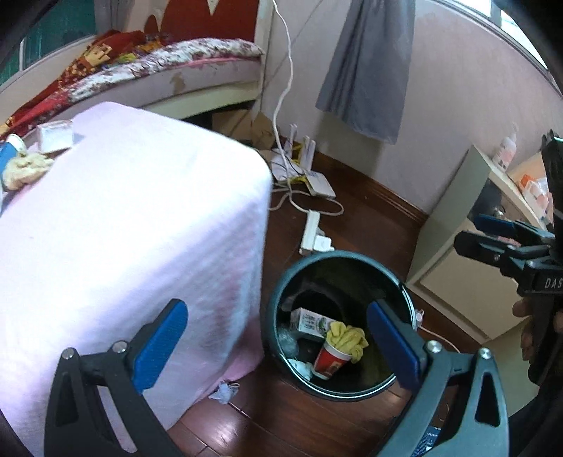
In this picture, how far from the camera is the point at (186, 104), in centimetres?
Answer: 61.4 centimetres
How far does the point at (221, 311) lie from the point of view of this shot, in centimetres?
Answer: 18.3 centimetres
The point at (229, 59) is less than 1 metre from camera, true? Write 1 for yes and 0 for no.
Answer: 1
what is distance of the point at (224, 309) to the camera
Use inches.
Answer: 7.3 inches
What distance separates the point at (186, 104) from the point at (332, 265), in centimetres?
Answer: 71.9 centimetres
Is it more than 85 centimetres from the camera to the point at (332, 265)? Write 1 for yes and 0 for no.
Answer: 0
